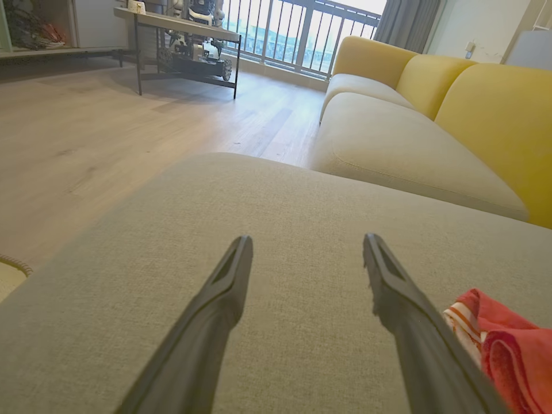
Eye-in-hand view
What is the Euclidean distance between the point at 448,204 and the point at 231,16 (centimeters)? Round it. 418 cm
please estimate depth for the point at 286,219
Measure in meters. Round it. 0.34 m
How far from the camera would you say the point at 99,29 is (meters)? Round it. 2.19 m
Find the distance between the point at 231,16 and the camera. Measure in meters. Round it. 3.75 m
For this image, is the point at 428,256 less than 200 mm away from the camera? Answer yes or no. no
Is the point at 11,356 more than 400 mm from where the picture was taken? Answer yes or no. no
